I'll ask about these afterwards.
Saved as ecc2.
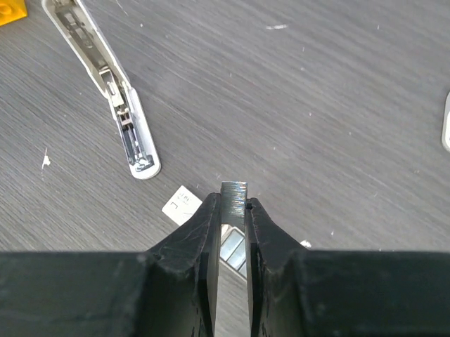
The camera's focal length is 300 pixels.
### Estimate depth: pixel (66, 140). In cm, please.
33.3 centimetres.

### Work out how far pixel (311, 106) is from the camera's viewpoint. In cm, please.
31.4 centimetres.

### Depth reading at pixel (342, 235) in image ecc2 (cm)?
27.6 centimetres.

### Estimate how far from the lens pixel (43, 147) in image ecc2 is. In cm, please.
33.4 centimetres.

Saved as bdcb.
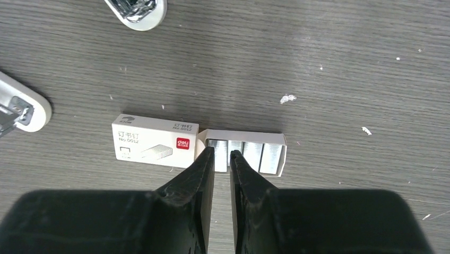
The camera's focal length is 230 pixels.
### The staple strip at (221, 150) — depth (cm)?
15.7 centimetres.

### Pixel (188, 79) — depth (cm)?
14.5 centimetres.

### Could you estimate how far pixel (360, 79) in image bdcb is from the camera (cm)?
14.3 centimetres.

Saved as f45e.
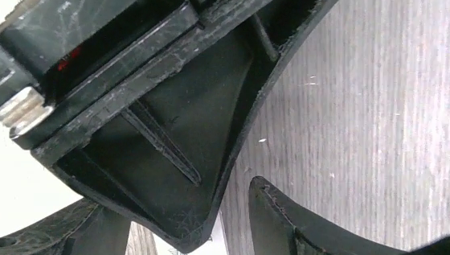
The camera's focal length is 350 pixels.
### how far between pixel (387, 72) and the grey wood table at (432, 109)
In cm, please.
2.8 centimetres.

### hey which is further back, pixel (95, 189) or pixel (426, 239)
Pixel (426, 239).

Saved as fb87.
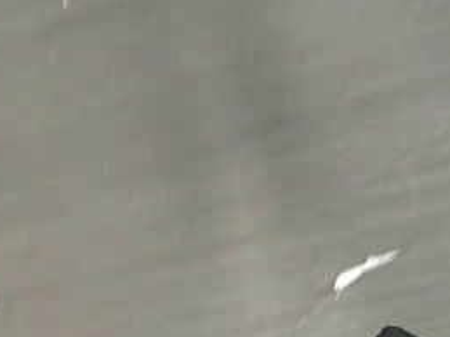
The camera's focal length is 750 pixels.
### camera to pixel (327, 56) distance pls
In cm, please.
30.0 centimetres.

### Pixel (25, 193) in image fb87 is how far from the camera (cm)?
32.7 centimetres.

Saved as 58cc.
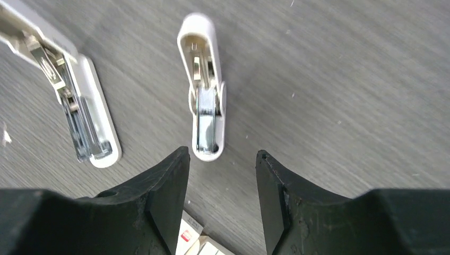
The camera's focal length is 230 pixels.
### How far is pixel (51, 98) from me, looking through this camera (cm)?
22.3 centimetres.

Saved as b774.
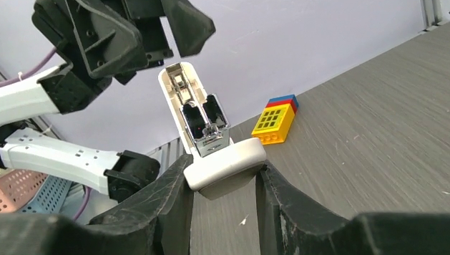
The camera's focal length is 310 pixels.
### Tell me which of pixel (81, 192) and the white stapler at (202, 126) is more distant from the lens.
Pixel (81, 192).

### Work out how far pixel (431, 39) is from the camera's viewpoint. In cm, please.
67.8 centimetres.

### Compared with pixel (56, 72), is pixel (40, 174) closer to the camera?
No.

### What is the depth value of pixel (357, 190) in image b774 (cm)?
44.7 centimetres.

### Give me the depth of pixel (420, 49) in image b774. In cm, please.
66.9 centimetres.

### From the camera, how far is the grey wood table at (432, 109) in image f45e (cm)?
16.3 centimetres.

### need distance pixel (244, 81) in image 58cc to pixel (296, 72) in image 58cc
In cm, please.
4.5 centimetres.

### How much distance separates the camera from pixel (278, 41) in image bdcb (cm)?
13.2 centimetres.

